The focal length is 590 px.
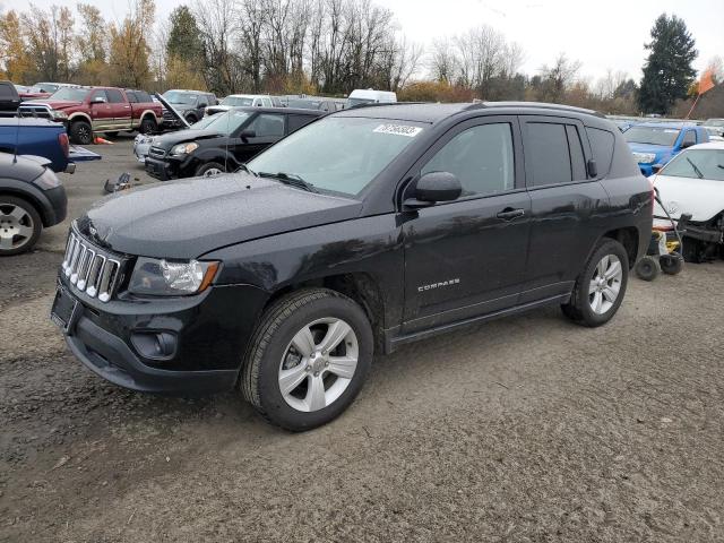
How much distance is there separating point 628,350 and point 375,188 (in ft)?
8.92

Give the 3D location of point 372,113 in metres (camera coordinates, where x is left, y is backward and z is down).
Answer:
(-0.08, -4.43, -1.19)

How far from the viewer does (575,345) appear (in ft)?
15.9

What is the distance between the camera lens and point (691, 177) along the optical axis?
8.64 meters

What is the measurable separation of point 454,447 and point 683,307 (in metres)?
4.05

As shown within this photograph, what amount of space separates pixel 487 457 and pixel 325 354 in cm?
105

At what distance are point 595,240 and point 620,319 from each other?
46.1 inches

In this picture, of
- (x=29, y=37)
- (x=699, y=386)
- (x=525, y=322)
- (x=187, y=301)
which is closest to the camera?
(x=187, y=301)

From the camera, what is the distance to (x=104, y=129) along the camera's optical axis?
21.2m

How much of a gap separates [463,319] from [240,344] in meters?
1.68

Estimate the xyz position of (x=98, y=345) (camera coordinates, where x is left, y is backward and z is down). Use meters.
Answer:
(1.35, -3.01, 0.38)

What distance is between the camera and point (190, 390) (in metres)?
2.97

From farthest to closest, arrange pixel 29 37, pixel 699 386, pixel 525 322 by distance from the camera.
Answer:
pixel 29 37 > pixel 525 322 > pixel 699 386

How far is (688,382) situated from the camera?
424 cm

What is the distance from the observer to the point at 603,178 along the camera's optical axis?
4.91 metres

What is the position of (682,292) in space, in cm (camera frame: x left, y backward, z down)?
(-365, -666, 24)

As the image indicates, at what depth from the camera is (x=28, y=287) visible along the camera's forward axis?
556cm

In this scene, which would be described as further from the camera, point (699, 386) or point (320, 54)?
point (320, 54)

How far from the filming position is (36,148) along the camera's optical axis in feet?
27.9

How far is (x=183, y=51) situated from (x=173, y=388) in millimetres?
58491

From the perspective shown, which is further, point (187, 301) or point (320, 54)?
point (320, 54)

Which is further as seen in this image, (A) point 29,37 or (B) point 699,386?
(A) point 29,37

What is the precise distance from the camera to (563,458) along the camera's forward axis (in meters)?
3.21
